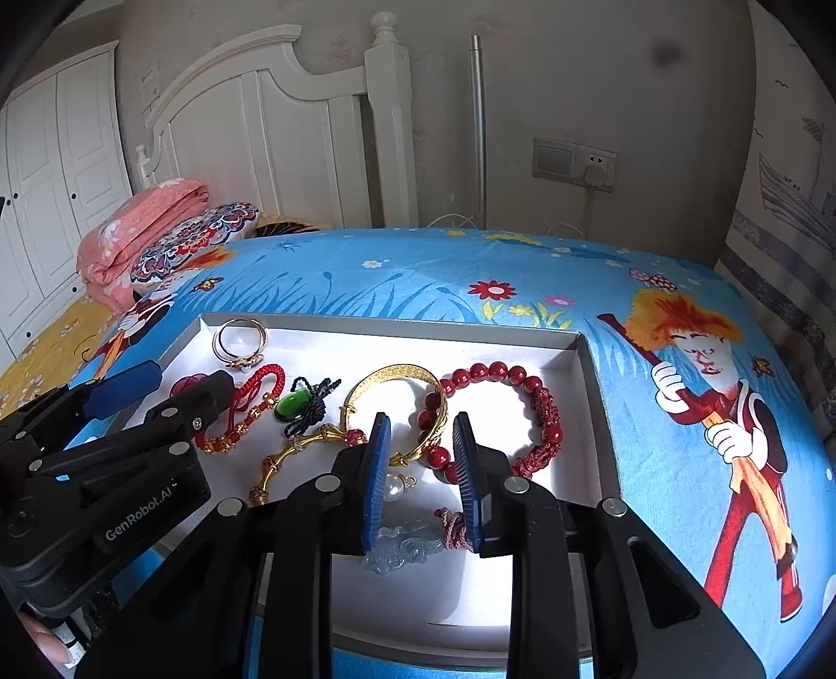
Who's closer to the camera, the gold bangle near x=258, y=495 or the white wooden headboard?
The gold bangle
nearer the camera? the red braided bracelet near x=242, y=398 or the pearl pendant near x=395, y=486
The pearl pendant
